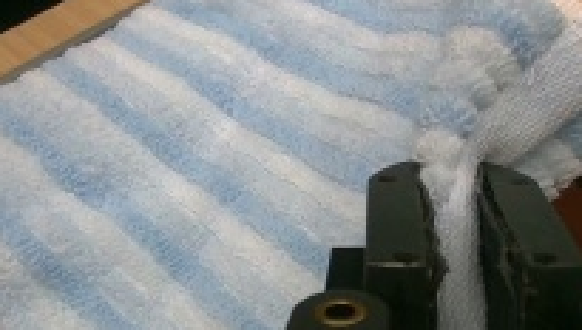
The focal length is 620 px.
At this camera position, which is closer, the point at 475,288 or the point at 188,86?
the point at 475,288

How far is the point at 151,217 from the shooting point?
0.130 metres

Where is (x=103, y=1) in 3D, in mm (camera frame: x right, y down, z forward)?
(-110, -98, 395)

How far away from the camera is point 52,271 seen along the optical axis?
12.1 cm

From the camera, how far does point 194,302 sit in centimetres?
11.5

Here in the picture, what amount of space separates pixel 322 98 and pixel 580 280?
84 millimetres

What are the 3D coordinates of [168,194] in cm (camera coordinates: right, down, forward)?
(-2.4, 0.6, 13.3)

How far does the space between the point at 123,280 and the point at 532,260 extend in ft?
0.257

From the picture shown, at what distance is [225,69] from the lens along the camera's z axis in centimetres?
16.0

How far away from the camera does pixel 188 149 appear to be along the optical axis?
0.140 meters

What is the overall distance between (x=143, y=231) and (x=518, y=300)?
0.079m

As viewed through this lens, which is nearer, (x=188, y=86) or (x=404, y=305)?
(x=404, y=305)

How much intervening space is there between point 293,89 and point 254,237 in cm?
4.3

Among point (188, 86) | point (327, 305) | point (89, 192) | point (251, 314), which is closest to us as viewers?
point (327, 305)

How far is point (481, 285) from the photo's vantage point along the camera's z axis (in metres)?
0.087

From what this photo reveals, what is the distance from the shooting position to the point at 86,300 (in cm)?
11.8

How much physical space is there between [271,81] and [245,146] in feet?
0.076

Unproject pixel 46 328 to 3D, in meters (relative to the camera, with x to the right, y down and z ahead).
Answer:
(-0.042, 0.028, 0.115)

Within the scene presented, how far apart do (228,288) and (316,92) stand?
5.3 cm

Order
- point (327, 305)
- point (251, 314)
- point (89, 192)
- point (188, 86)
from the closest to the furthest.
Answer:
1. point (327, 305)
2. point (251, 314)
3. point (89, 192)
4. point (188, 86)

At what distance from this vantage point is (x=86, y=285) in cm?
12.0

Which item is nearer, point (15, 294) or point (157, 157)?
point (15, 294)

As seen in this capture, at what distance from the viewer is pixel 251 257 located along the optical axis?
0.118 meters
